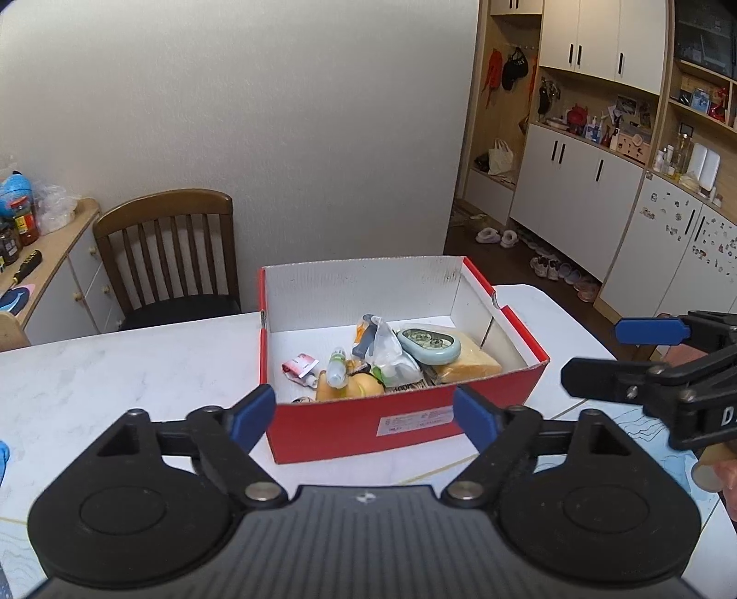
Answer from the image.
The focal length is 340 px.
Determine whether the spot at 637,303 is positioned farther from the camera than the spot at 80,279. yep
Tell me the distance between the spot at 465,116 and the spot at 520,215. 157.8 cm
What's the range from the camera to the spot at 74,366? 38.3 cm
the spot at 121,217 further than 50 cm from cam yep
